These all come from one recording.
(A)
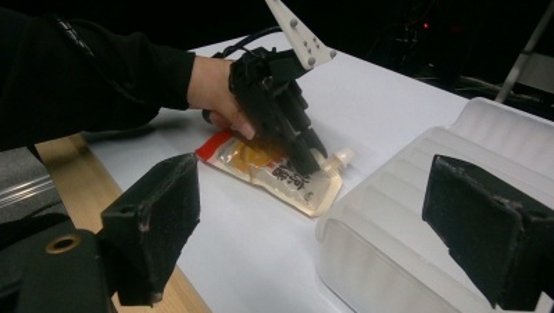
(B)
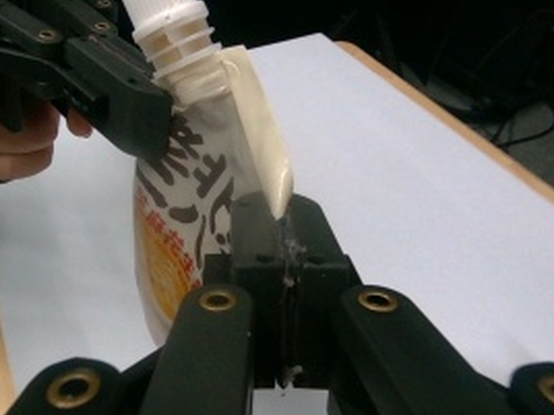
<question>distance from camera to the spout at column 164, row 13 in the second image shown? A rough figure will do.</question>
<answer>12 centimeters or so.</answer>
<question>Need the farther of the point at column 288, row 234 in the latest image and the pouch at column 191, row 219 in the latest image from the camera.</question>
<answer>the pouch at column 191, row 219 in the latest image</answer>
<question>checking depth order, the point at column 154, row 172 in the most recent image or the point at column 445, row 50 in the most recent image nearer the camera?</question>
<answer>I'd say the point at column 154, row 172 in the most recent image.</answer>
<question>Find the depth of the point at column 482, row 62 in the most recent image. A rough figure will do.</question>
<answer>It's 159 centimeters away.</answer>
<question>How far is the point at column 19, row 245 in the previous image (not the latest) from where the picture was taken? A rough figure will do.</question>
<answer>35 centimeters or so.</answer>
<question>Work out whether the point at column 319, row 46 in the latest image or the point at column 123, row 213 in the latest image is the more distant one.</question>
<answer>That would be the point at column 319, row 46 in the latest image.</answer>
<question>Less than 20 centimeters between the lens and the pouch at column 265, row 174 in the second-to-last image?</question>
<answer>No.</answer>
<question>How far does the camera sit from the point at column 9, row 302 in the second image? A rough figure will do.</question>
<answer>Its depth is about 32 centimeters.</answer>
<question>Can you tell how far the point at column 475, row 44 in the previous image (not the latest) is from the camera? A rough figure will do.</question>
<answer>About 153 centimeters.</answer>
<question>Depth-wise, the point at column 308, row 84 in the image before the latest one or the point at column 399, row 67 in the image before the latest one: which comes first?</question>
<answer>It looks like the point at column 308, row 84 in the image before the latest one is nearer.</answer>
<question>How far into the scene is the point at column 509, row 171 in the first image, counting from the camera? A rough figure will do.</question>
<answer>About 27 centimeters from the camera.</answer>
